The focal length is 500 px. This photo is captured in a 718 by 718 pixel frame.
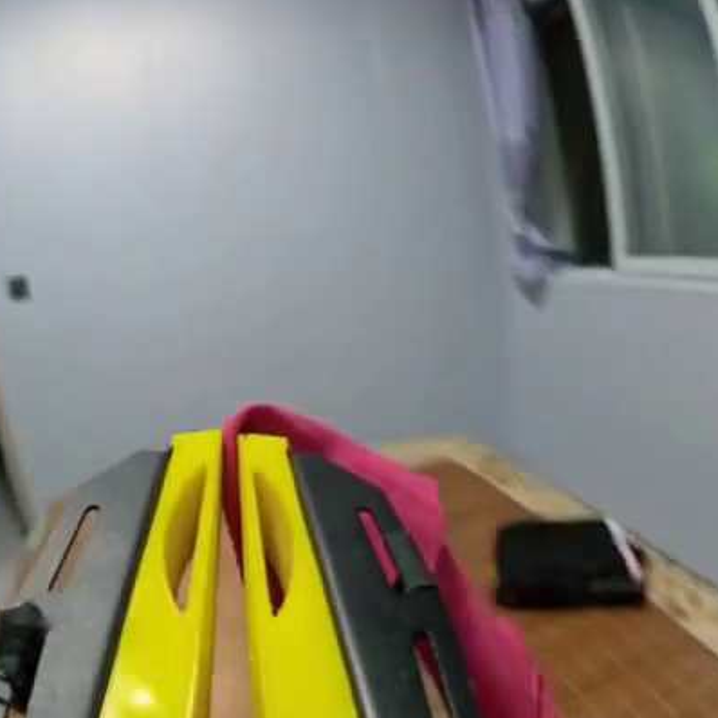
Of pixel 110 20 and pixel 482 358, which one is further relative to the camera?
pixel 482 358

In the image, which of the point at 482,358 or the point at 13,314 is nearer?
the point at 13,314

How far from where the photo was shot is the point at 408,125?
8.515ft

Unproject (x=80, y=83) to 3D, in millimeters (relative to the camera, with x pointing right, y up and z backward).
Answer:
(-1272, 1437, -2089)

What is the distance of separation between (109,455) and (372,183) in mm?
1939

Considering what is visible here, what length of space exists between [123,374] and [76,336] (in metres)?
0.307

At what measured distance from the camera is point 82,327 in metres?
2.232

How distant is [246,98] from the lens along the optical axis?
2.341 m

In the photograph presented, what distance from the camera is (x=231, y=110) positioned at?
232.9cm

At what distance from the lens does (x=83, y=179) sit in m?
2.159

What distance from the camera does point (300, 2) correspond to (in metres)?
2.353

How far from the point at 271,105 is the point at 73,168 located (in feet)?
3.344

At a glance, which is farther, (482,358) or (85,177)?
(482,358)

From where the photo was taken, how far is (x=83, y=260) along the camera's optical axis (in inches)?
86.80

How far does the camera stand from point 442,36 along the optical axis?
2.588 m

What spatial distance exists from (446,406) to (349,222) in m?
1.120

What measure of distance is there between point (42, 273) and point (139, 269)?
498 millimetres

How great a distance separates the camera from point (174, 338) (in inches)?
93.24

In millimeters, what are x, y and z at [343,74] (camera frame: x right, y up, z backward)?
(-16, 1470, -2465)

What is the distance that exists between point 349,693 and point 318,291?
254.0 centimetres

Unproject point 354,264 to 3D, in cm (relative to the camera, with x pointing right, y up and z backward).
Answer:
(-1.4, 48.5, -260.3)
